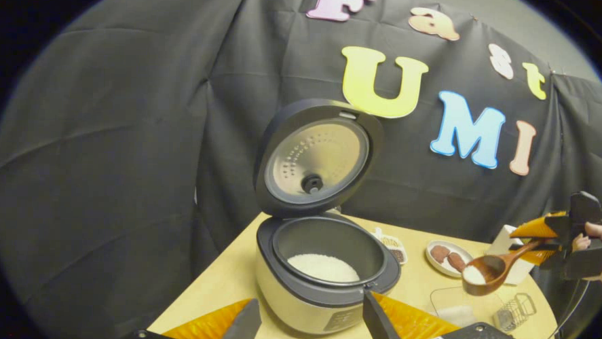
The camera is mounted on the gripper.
1. What depth would a depth sensor at the camera report for pixel <339, 128>?
That's 373 millimetres.
2. What depth would a depth sensor at the camera report for pixel <436, 169>?
That's 794 millimetres.
3. What depth would a depth sensor at the camera report for pixel <185, 78>?
That's 698 millimetres.
